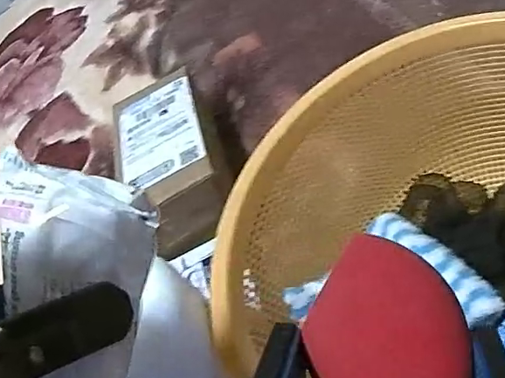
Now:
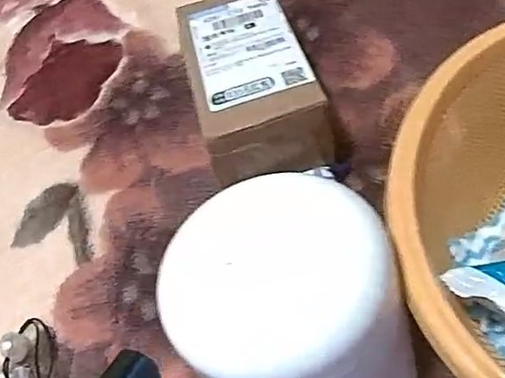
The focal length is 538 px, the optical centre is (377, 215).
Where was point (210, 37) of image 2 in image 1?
[132, 129]
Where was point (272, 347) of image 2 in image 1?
out of view
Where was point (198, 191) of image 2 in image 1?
[144, 265]
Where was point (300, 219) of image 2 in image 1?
hidden
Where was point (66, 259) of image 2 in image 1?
hidden
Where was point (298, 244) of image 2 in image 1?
hidden
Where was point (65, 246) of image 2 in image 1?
hidden
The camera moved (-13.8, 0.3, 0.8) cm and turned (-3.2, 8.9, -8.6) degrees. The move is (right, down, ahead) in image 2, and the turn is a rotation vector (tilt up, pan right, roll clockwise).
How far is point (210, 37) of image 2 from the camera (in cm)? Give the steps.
In image 1: (132, 129)
Lens distortion: too large to triangulate
Depth ≈ 39.6 cm
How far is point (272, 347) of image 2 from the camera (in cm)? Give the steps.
In image 1: out of view, so can't triangulate
Depth ≈ 19.0 cm
